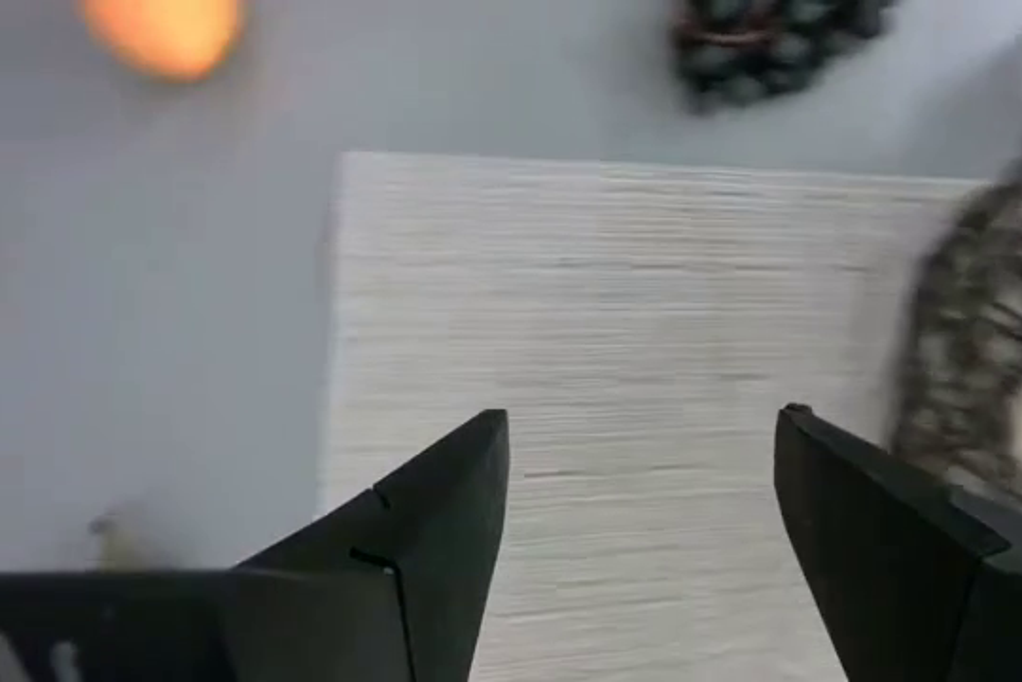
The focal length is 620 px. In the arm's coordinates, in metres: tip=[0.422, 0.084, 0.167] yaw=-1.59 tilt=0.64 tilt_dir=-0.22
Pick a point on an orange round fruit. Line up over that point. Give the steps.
Orange round fruit: at (169, 36)
Going straight down, the gripper lands at: (563, 478)
Offset right in the picture ≈ -0.168 m
Offset up in the picture ≈ 0.172 m
Picture right, in the arm's axes = (cos(yaw), sin(yaw)) = (cos(-1.59), sin(-1.59)) = (-0.019, -1.000)
Picture up, in the arm's axes = (-sin(yaw), cos(yaw)) = (1.000, -0.019)
Move = offset right × picture right + offset up × picture up = -0.168 × (-0.019, -1.000) + 0.172 × (1.000, -0.019) = (0.175, 0.165) m
Target = tip + move = (0.422, 0.084) + (0.175, 0.165) = (0.597, 0.249) m
Distance to move = √(0.175² + 0.165²) = 0.241 m
Already lined up (within 0.02 m)? 0.241 ≥ 0.02, so no
